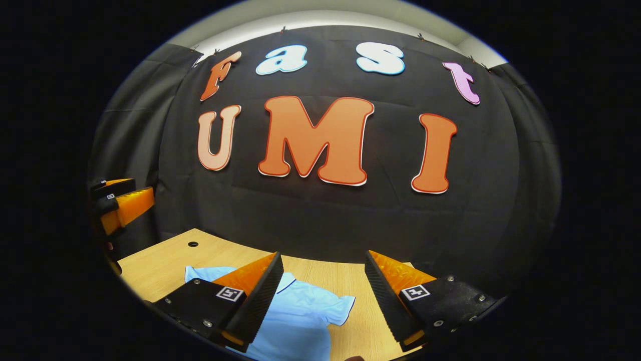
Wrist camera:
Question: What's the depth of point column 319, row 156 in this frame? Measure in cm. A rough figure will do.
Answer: about 48 cm

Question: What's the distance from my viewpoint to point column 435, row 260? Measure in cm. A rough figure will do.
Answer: about 50 cm

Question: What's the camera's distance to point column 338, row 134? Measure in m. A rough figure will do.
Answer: about 0.46 m

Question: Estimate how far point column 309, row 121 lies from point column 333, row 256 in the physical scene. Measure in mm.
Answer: about 552 mm

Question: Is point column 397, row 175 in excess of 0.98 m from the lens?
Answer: no

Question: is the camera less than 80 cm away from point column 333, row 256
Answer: yes

